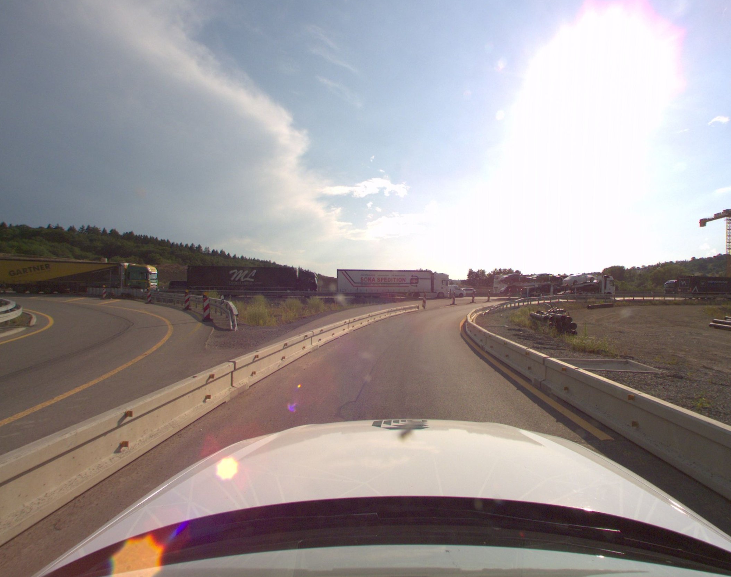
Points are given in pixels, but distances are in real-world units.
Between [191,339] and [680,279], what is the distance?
76527mm

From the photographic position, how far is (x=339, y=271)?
4766 cm

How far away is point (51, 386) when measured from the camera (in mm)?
6319

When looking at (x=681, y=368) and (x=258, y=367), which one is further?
(x=681, y=368)

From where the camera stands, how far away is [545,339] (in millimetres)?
11356

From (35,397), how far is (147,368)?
1.92 m

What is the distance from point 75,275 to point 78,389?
1936 inches

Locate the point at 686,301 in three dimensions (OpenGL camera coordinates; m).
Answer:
(48.19, -1.92, -46.28)

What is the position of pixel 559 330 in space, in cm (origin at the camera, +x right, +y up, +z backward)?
(910, -191, -1493)

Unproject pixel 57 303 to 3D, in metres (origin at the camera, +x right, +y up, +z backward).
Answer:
(-27.73, -1.40, -33.51)

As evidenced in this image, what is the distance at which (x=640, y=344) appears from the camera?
11588 millimetres

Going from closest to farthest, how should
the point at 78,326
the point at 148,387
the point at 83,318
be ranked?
1. the point at 148,387
2. the point at 78,326
3. the point at 83,318

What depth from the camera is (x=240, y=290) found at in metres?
46.4

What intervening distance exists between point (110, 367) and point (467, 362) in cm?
766

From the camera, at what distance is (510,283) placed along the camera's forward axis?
1995 inches

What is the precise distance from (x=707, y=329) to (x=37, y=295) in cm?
6487

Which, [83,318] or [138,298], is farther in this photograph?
[138,298]

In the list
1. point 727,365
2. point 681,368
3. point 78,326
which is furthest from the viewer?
point 78,326

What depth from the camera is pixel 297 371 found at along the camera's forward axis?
6609mm

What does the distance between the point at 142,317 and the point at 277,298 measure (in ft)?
74.4

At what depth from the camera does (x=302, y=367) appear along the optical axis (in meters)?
7.11

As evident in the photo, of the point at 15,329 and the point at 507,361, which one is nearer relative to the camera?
the point at 507,361

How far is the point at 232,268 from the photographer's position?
46.3 meters
